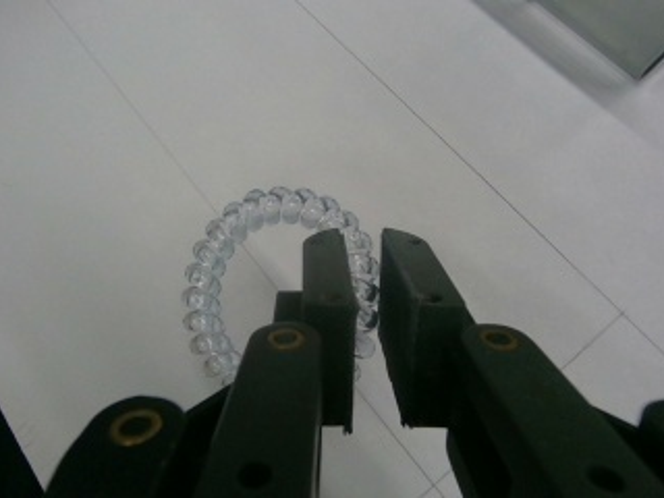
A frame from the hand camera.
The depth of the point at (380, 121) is 194mm.
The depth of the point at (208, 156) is 192mm.
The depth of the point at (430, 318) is 76mm.
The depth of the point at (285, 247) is 180mm.
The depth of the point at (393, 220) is 182mm.
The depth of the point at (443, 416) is 78mm.
